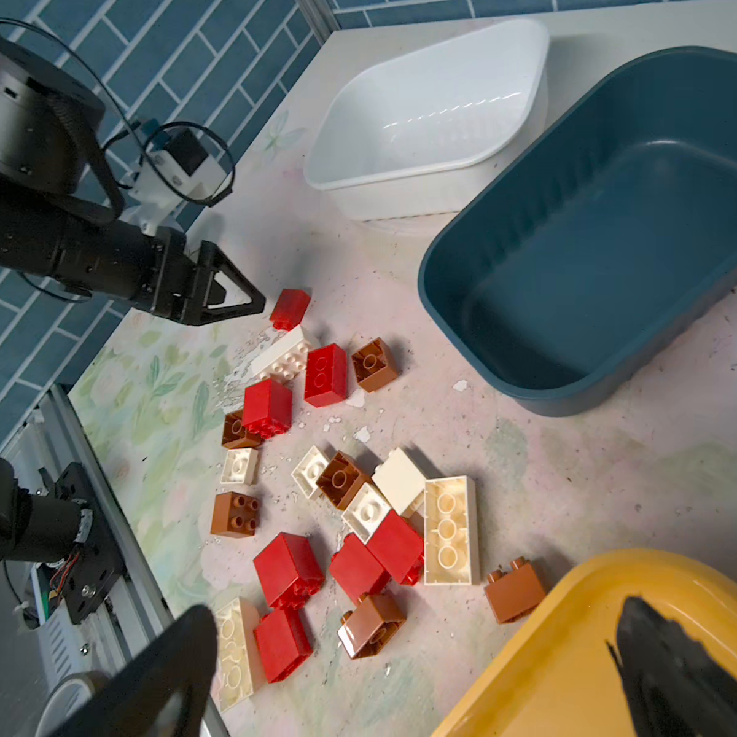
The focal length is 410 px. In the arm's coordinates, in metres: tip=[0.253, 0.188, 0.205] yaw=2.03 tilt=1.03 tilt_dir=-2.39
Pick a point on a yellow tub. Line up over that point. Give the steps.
Yellow tub: pixel (548, 689)
Going straight down, the gripper lands at: (520, 623)
Error right in the picture ≈ -0.003 m
Error up in the picture ≈ -0.030 m
Picture right, in the arm's axes = (cos(yaw), sin(yaw)) = (cos(2.03), sin(2.03)) = (-0.443, 0.896)
Picture up, in the arm's axes = (-sin(yaw), cos(yaw)) = (-0.896, -0.443)
Move = error right × picture right + error up × picture up = -0.003 × (-0.443, 0.896) + (-0.030) × (-0.896, -0.443) = (0.028, 0.011) m
Goal = tip + move = (0.253, 0.188) + (0.028, 0.011) = (0.281, 0.199) m
Length of the move = √(0.028² + 0.011²) = 0.030 m
Lined up before the move (within 0.02 m)? 0.030 ≥ 0.02, so no
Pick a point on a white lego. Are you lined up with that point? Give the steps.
White lego: pixel (449, 515)
Going straight down, the gripper lands at: (520, 623)
Error right in the picture ≈ -0.050 m
Error up in the picture ≈ 0.061 m
Picture right, in the arm's axes = (cos(yaw), sin(yaw)) = (cos(2.03), sin(2.03)) = (-0.443, 0.896)
Picture up, in the arm's axes = (-sin(yaw), cos(yaw)) = (-0.896, -0.443)
Move = error right × picture right + error up × picture up = -0.050 × (-0.443, 0.896) + 0.061 × (-0.896, -0.443) = (-0.033, -0.072) m
Goal = tip + move = (0.253, 0.188) + (-0.033, -0.072) = (0.220, 0.116) m
Length of the move = √((-0.033)² + (-0.072)²) = 0.079 m
Lined up (within 0.02 m)? 0.079 ≥ 0.02, so no
